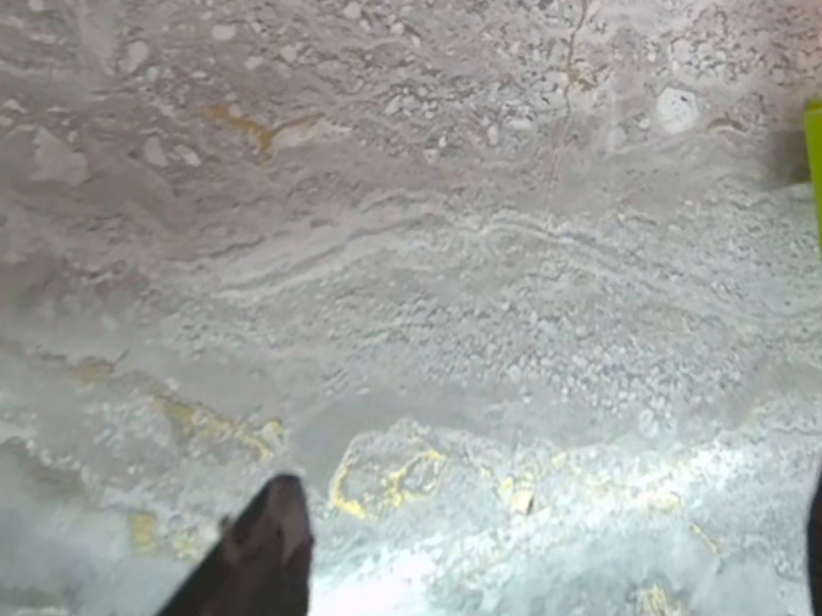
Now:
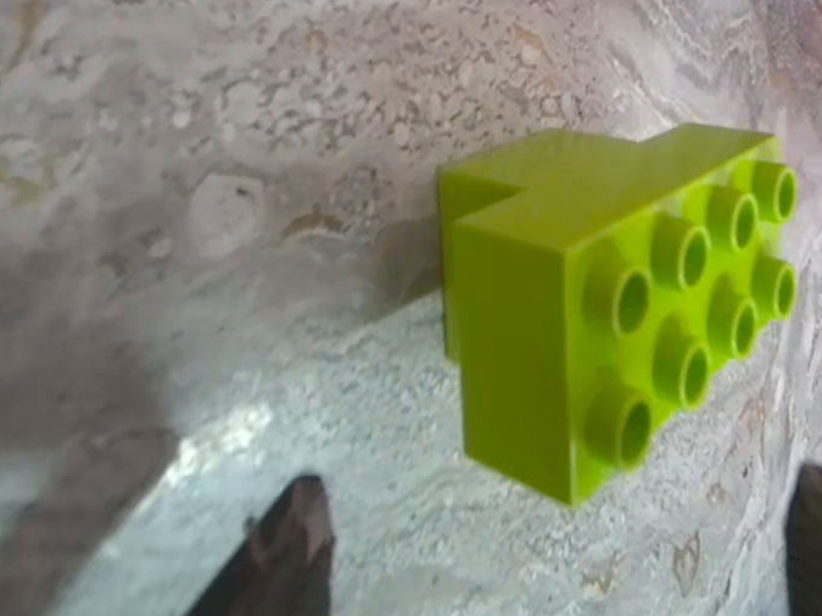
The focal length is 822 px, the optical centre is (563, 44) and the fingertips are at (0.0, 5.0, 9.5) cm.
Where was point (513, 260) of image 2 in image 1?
out of view
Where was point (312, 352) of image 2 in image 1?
[729, 200]
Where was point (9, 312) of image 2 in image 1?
[581, 142]
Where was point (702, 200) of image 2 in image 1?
out of view
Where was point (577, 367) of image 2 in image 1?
out of view
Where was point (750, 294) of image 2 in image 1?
out of view
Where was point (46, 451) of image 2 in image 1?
[599, 214]
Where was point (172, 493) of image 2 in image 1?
[656, 258]
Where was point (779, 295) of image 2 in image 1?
out of view
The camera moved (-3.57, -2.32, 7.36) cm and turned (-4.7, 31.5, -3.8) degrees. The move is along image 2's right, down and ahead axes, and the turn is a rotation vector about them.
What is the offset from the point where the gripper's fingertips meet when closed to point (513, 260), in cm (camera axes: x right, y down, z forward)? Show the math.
Match in image 1: out of view, so can't triangulate
Depth by eye ≈ 10.3 cm
Right of the camera ≈ -0.6 cm
Down from the camera ≈ 2.5 cm
From the fingertips = (right, down, depth) − fingertips = (-0.6, 2.5, 10.3) − (0.0, 5.0, 9.5) = (-0.6, -2.5, 0.8) cm
If I closed now, would that point be between the fingertips? no
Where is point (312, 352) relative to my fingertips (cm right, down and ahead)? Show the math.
Match in image 1: (729, 200)
Lens distortion: small
With the camera's turn undone = (729, 200) rotated by (4.7, -31.5, 3.8) degrees = (254, 130)
Disparity in y = 130 − 352 = -222 px
Pixels from centre = 130 − 44 = 86 px
Depth = (focal length × move down − pixels from centre × move ahead) ÷ disparity = (822 × (-2.32) − 86 × 7.36) ÷ (-222) = (-1907.04 − 632.96) ÷ (-222) = -2540 ÷ (-222) = 11.4 cm
Right of the camera ≈ -3.5 cm
Down from the camera ≈ 4.0 cm
From the fingertips = (right, down, depth) − fingertips = (-3.5, 4.0, 11.4) − (0.0, 5.0, 9.5) = (-3.5, -1.0, 1.9) cm
If I closed now, would that point be between the fingertips? no
